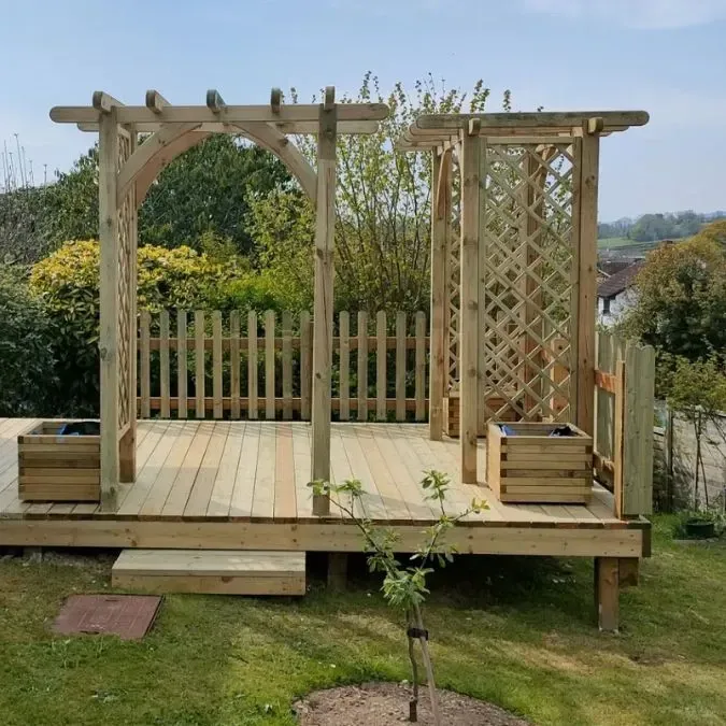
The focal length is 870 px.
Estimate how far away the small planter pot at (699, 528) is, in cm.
744.1
